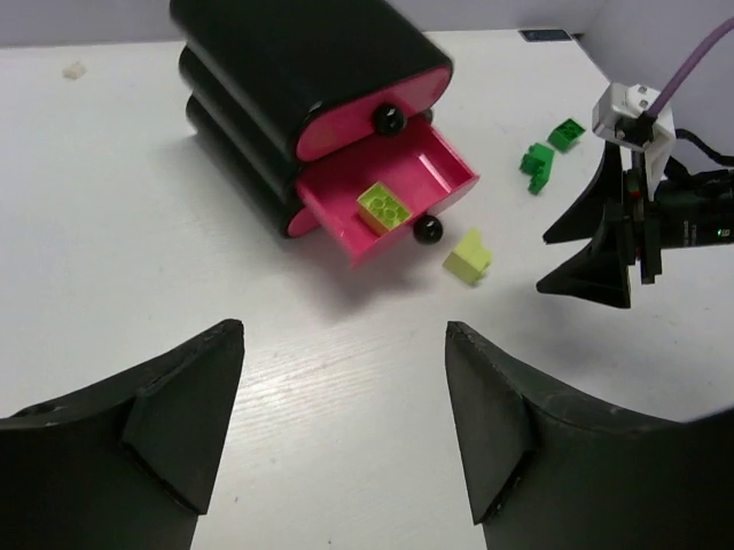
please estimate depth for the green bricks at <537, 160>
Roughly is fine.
24 inches
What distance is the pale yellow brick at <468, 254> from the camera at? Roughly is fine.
20 inches
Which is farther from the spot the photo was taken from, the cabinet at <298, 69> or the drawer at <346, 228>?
the drawer
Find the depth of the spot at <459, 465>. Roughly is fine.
17 inches
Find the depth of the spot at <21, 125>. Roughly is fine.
20 inches
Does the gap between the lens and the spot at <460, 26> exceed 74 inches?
no
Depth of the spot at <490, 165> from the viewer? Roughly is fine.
24 inches
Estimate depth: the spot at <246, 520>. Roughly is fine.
14 inches
